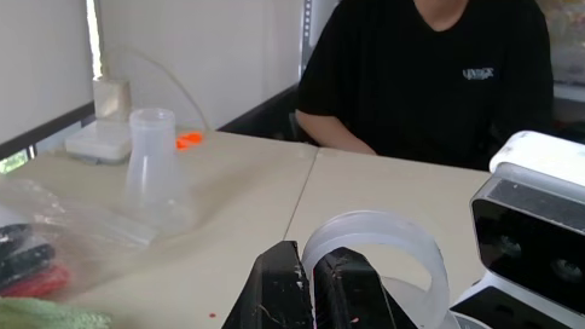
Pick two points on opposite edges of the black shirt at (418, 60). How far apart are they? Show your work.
Physical size ≈ 48.0 cm
Edge pixels: (316, 48), (551, 77)
Apparent size = sqrt((551 - 316)^2 + (77 - 48)^2) = 237 px
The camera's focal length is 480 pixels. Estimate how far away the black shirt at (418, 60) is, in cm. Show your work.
Distance from the camera = focal length * physical size / apparent size = 480 * 48.0 / 237 = 97.2 cm
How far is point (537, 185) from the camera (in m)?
0.14
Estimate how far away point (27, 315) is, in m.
0.35
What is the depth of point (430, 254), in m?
0.10
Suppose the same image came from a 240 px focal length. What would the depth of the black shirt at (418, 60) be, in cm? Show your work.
Distance from the camera = focal length * physical size / apparent size = 240 * 48.0 / 237 = 48.6 cm
